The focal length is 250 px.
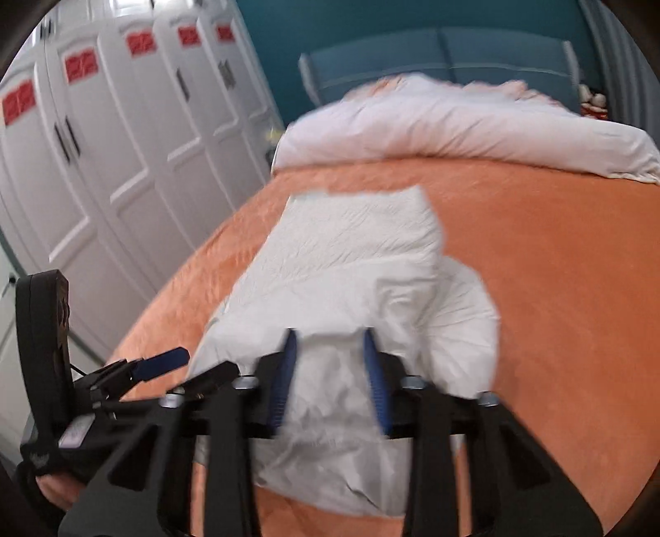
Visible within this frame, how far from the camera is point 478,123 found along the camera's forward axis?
563mm

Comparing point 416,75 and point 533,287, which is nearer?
point 533,287

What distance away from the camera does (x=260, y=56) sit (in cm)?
147.3

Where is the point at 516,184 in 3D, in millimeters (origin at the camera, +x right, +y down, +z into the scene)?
(471, -211, 491)

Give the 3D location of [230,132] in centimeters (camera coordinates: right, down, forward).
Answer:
(-66.9, -91.0, 144.6)

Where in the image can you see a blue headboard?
(433,57)

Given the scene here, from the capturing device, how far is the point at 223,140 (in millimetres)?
1401

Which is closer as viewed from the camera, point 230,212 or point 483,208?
point 483,208

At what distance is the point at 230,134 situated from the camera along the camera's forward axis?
1.45 meters

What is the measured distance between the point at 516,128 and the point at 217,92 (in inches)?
66.22

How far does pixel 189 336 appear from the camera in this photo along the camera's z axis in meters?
0.42

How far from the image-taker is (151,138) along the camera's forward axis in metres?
0.94

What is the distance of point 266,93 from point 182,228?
137.9 cm

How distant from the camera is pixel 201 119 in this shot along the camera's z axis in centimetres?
120.8

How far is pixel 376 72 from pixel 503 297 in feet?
5.15

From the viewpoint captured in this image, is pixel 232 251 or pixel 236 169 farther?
pixel 236 169

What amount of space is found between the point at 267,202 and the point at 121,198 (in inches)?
30.07

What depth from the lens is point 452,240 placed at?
1.370 ft
